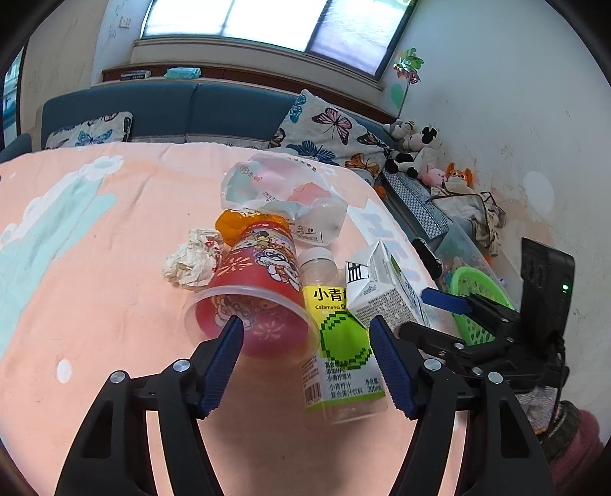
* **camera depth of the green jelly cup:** Not in this picture
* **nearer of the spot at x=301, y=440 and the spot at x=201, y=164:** The spot at x=301, y=440
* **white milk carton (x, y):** x=386, y=290
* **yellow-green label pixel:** x=340, y=336
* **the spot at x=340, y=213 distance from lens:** 217mm
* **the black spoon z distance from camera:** Black spoon not found
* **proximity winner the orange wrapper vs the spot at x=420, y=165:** The orange wrapper
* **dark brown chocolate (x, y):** Can't see any dark brown chocolate
